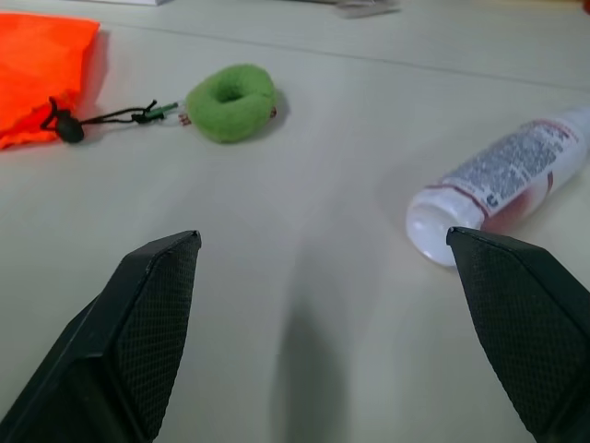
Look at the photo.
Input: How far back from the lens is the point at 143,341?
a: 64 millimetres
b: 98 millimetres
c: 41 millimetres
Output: a
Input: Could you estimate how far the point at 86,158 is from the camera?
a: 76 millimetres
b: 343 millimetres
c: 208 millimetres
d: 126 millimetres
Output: c
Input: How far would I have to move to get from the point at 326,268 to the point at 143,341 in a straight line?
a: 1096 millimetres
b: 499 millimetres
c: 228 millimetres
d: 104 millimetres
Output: d
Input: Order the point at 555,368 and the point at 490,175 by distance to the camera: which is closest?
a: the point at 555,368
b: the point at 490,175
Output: a
